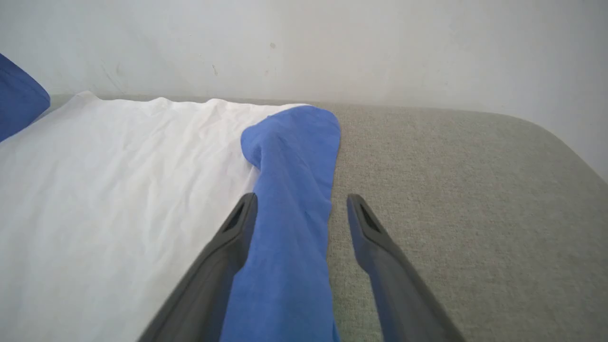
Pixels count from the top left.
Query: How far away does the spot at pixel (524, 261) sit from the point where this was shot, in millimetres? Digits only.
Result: 159
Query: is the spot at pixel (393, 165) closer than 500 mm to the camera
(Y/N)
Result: Y
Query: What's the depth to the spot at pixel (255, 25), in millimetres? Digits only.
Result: 393
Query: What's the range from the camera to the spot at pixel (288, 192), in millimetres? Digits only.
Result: 165
